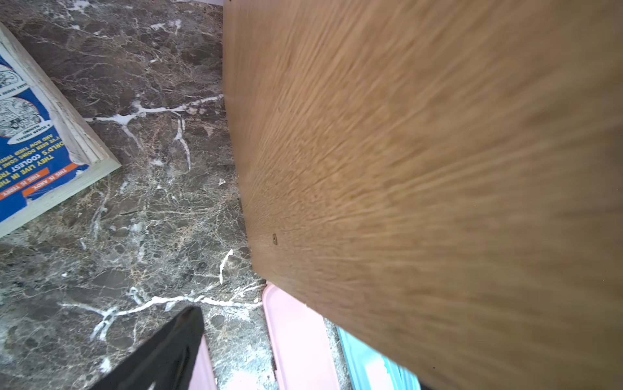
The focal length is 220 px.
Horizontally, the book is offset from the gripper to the left.
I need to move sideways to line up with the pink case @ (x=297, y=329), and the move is 9 millimeters left.
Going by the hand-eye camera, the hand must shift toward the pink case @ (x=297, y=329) down.
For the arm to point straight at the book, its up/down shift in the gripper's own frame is 17 millimeters up.
